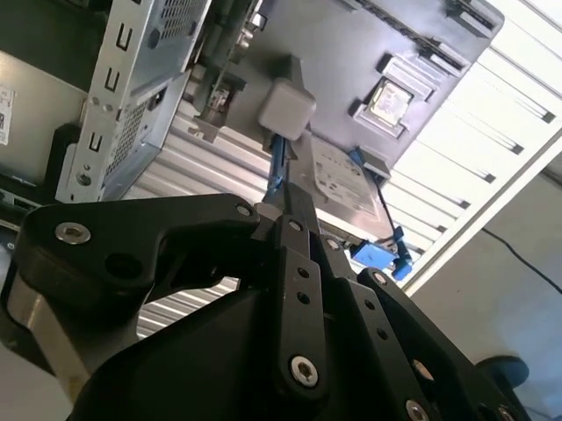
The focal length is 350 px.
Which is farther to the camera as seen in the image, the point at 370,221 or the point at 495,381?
the point at 495,381

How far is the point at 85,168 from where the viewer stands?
20.0 centimetres

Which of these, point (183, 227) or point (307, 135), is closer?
point (183, 227)

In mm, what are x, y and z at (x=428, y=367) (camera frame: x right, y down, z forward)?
(38, 41, 88)

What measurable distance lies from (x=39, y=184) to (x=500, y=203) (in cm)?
45.3

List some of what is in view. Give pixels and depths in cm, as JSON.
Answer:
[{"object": "ram", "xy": [277, 167], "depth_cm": 26.4}]

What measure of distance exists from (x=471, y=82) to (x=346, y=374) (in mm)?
349

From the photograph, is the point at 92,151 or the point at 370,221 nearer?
the point at 92,151

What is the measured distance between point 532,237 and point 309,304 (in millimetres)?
1668

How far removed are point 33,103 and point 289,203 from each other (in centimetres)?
16.4

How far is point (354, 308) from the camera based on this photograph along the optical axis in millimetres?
87

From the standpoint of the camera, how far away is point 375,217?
0.274 m

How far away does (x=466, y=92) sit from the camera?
33.9 cm

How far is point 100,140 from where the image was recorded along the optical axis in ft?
0.625

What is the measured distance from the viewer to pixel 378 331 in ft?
0.271

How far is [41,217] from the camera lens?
71 mm

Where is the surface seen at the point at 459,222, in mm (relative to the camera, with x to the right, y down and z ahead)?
(219, 15, 421)

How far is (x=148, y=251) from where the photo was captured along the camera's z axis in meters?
0.077
